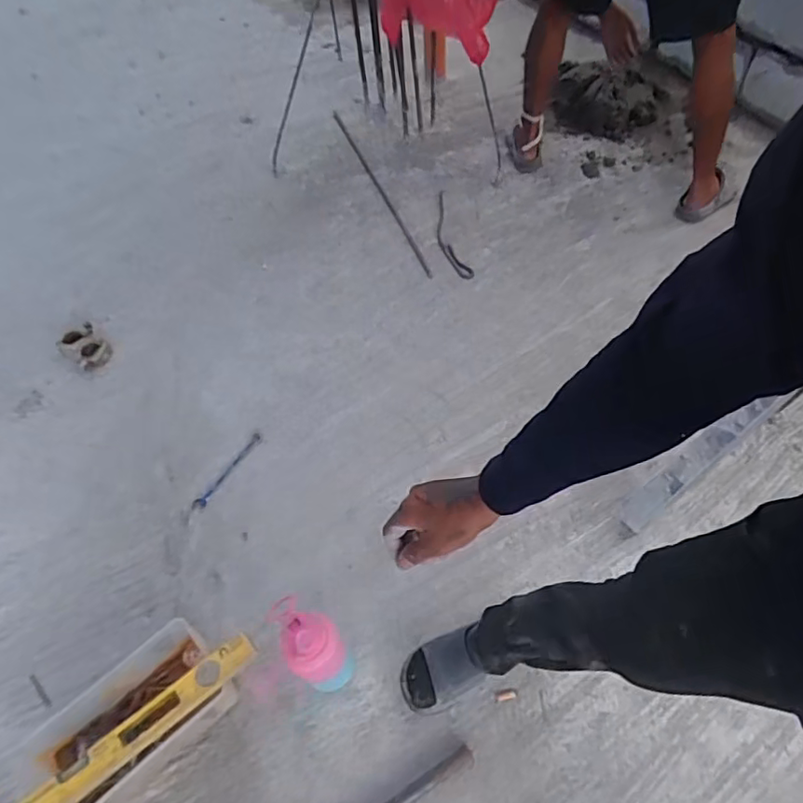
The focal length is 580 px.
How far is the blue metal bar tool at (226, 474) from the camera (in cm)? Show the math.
Opposite edges: (261, 433), (193, 510)
Actual size across the view ≈ 22.3 cm
Apparent size = √((261 - 193)² + (510 - 433)²) = 103 px
Depth = focal length × actual size / apparent size = 580 × 22.3 / 103 = 125.6 cm
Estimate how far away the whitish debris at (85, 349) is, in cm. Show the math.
Opposite edges: (68, 330), (104, 366)
Actual size across the view ≈ 12.2 cm
Apparent size = √((104 - 68)² + (366 - 330)²) = 51 px
Depth = focal length × actual size / apparent size = 580 × 12.2 / 51 = 138.7 cm
